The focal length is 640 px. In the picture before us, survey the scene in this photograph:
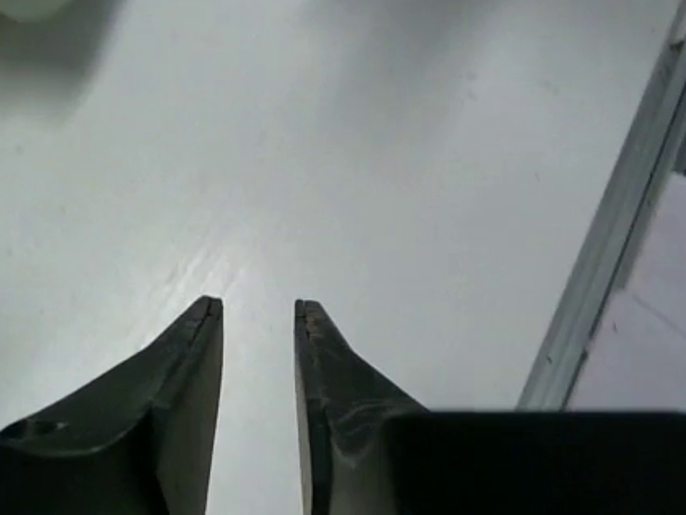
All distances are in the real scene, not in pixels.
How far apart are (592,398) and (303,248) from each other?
0.599 feet

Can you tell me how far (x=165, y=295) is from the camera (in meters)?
0.369

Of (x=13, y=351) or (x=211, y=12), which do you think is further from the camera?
(x=211, y=12)

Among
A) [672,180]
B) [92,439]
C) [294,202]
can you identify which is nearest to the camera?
[92,439]

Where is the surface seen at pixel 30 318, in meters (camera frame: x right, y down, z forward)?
(-0.182, 0.036, 0.357)

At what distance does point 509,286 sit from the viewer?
390mm

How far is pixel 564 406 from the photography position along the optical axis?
0.370 metres

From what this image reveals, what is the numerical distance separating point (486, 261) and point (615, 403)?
104 mm

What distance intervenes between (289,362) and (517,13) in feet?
0.949

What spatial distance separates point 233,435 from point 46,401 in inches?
4.22

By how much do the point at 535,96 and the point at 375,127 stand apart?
0.109 metres

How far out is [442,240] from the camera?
39.5cm

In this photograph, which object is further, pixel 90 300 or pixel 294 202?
pixel 294 202

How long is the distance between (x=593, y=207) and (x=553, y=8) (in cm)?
15.0

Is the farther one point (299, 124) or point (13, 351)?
point (299, 124)

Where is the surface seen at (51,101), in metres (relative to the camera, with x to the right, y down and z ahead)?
(-0.192, -0.103, 0.402)

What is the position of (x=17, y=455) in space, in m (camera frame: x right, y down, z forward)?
(-0.021, 0.013, 0.039)

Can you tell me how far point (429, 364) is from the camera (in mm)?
371

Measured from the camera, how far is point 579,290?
0.393 meters

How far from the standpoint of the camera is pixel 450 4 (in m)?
0.452

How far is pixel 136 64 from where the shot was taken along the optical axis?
0.416m

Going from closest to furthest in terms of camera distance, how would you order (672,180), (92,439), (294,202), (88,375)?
(92,439), (88,375), (294,202), (672,180)

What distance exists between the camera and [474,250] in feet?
1.297
